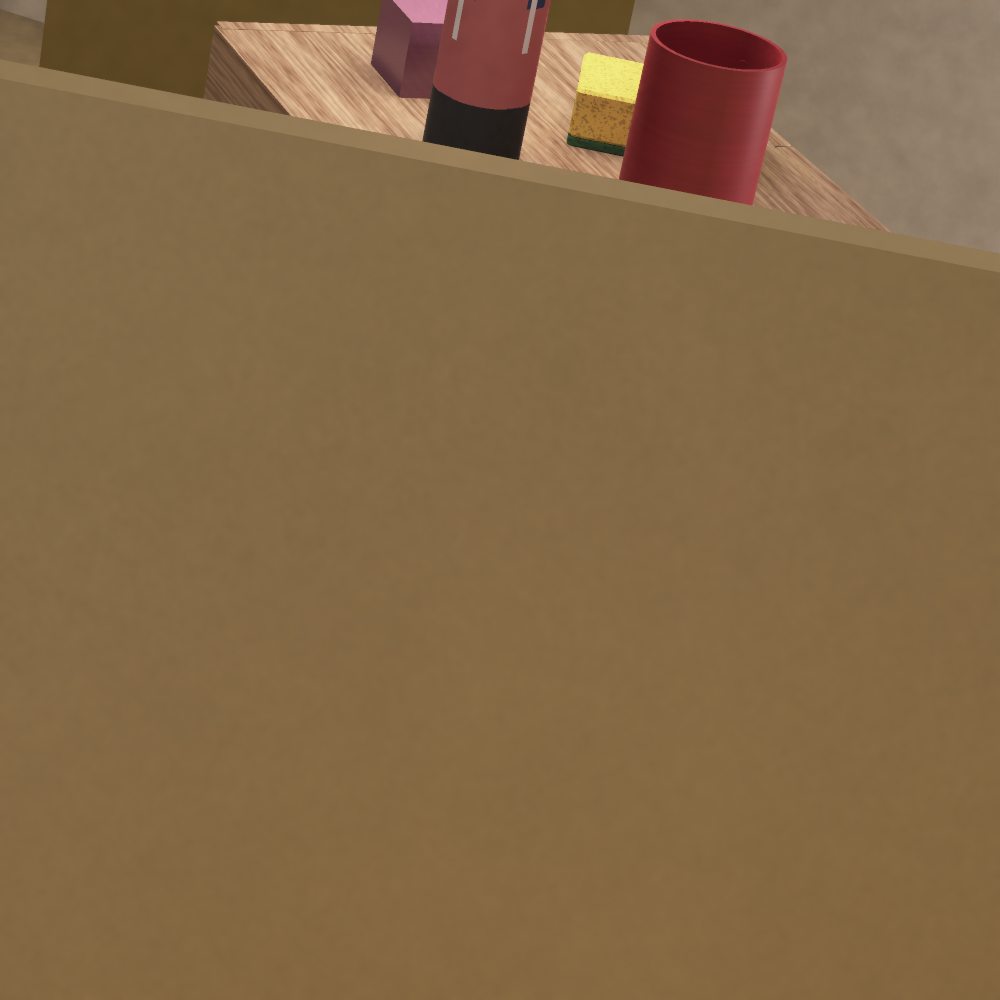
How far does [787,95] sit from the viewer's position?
15.118 feet

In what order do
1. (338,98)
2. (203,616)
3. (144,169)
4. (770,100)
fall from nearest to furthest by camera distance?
(144,169) → (203,616) → (770,100) → (338,98)

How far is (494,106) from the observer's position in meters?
1.817

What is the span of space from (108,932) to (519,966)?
0.595ft

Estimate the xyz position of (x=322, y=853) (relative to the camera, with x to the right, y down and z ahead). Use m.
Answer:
(-0.077, 0.153, 1.320)

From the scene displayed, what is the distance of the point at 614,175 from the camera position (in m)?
1.870

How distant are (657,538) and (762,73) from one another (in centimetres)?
58.3

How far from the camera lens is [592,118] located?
1891 millimetres

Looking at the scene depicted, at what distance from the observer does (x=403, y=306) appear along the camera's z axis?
1.200 metres

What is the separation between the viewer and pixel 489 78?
71.19 inches

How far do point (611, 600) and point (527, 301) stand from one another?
0.137 metres

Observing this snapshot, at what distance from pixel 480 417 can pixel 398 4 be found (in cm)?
75.8

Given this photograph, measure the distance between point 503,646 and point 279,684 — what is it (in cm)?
9.6

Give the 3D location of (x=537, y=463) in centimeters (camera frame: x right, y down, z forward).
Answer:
(1.5, -1.5, 122.8)

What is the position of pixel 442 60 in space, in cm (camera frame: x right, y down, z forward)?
(-3.4, -26.2, 182.1)

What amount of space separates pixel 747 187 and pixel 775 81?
2.61 inches

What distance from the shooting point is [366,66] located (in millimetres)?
1960

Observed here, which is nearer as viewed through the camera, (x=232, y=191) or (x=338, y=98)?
(x=232, y=191)

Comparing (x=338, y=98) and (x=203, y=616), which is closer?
(x=203, y=616)

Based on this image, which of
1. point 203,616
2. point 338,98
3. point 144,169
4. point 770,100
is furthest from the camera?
point 338,98

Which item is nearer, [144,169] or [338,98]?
[144,169]

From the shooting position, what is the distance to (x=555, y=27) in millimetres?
3512

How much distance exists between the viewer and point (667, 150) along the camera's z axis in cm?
177.4
